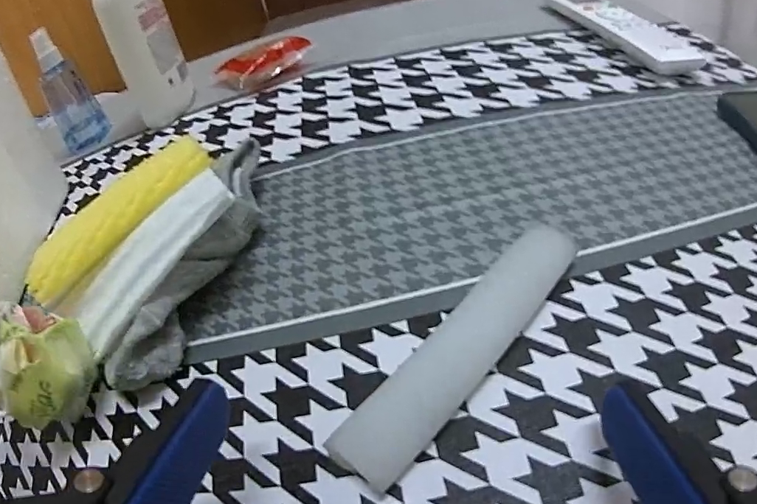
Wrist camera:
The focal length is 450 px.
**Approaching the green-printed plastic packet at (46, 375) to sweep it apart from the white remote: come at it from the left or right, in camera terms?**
right

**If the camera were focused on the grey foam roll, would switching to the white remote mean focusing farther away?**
yes

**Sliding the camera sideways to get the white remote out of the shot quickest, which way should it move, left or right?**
left

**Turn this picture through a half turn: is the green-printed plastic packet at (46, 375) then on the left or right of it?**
right

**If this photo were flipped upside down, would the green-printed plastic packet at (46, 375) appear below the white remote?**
no

